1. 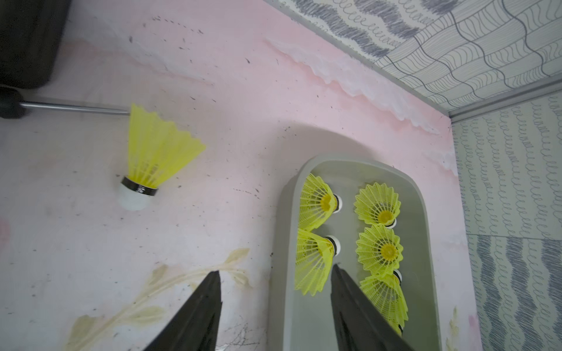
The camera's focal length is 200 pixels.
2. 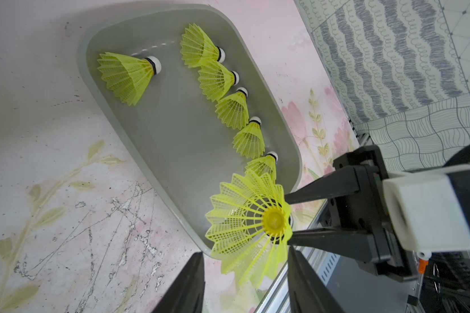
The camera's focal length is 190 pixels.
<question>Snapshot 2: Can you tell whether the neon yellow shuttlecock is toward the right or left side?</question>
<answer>left</answer>
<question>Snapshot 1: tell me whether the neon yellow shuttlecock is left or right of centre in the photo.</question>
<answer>right</answer>
